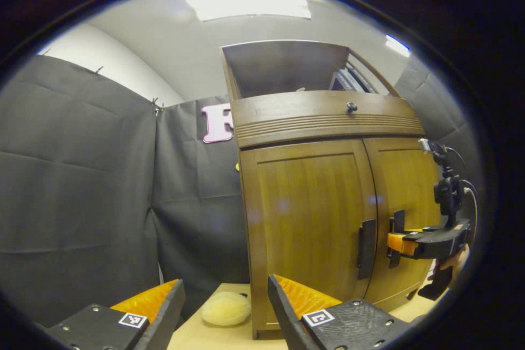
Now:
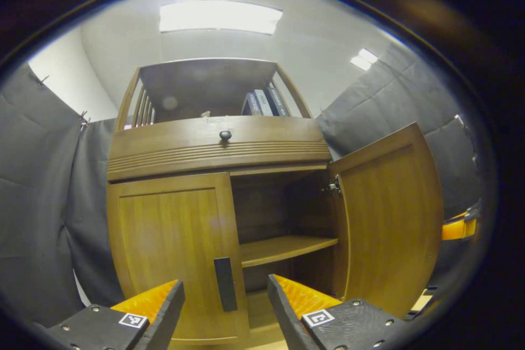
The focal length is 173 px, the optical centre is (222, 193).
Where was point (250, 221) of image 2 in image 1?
hidden
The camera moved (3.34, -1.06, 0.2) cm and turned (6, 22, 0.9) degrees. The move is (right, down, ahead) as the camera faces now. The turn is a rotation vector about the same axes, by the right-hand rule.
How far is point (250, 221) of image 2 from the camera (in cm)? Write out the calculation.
Match in image 1: hidden, so can't triangulate
Depth by eye ≈ 69.5 cm
